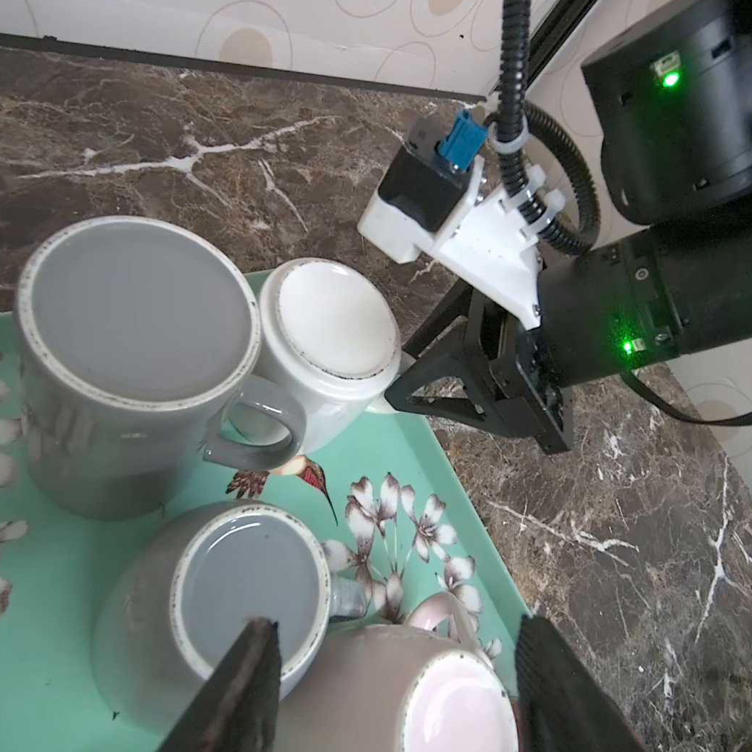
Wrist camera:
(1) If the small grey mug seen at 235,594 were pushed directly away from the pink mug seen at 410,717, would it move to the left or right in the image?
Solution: Left
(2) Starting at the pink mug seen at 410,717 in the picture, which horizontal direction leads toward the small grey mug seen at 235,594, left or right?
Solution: Left
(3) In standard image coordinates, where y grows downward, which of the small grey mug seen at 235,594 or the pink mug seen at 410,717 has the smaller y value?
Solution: The small grey mug
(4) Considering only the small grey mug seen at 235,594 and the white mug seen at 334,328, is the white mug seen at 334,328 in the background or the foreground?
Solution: The background
